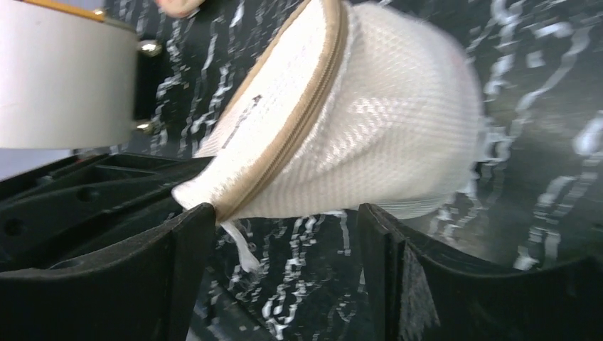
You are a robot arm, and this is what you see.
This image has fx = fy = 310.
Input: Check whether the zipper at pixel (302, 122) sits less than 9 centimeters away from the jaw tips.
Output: yes
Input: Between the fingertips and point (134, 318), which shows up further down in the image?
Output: In the image, point (134, 318) appears further down.
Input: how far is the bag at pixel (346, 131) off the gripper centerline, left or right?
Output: It's 3.0 centimeters right.
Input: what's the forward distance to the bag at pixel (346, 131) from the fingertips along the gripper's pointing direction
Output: 2.6 centimeters ahead.
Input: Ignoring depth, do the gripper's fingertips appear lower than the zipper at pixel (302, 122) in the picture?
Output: Yes.
